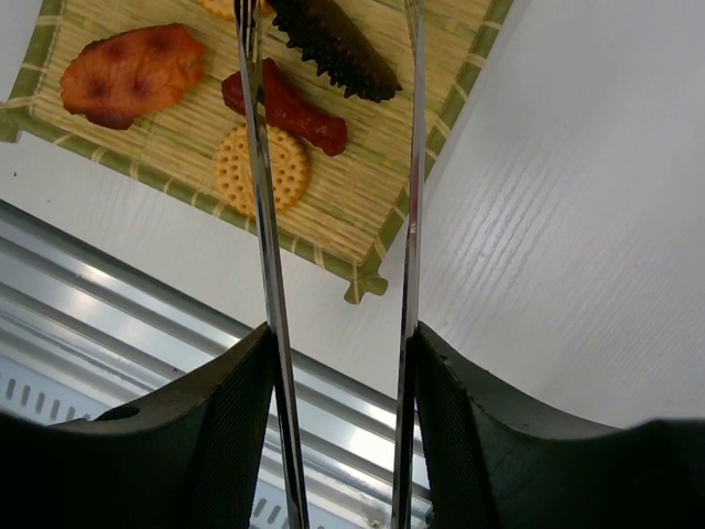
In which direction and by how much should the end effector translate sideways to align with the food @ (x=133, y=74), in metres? left 0.100 m
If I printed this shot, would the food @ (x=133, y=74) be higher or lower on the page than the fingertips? higher
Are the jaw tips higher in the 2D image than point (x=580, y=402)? yes
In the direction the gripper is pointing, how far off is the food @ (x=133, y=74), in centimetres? 12.1 cm
